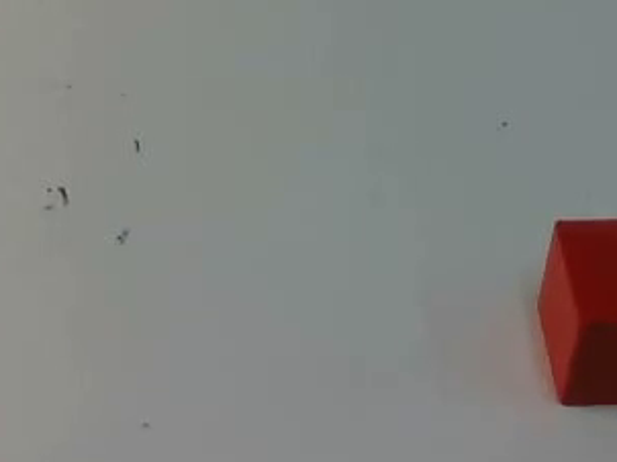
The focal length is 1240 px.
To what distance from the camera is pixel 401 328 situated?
488 mm

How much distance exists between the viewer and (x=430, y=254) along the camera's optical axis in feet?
1.687

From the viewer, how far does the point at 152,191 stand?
540 millimetres

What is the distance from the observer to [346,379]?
1.549ft

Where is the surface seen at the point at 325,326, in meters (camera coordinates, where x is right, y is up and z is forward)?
(0.007, -0.038, 0.489)

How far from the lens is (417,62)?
0.596m

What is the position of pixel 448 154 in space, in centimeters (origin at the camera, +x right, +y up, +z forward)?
(6.2, 3.4, 55.5)

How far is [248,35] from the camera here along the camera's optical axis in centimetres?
61.1

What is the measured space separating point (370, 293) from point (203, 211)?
3.30 inches

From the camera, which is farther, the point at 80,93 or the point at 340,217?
the point at 80,93

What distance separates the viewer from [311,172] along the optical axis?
0.547 meters

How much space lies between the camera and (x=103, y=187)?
0.541 metres

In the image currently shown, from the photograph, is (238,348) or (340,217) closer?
(238,348)

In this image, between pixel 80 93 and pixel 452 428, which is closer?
pixel 452 428

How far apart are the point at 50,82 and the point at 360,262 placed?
0.598ft

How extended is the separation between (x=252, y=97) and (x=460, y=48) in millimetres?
106

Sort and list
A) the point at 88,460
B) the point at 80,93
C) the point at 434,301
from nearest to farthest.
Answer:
the point at 88,460, the point at 434,301, the point at 80,93

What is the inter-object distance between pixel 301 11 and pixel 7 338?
23.4 cm

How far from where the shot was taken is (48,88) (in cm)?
58.5

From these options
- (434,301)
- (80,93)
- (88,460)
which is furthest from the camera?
(80,93)

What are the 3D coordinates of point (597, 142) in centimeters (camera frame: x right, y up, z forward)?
(12.9, 4.0, 55.9)

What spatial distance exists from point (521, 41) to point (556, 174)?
0.297ft

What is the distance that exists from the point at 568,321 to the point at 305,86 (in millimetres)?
198
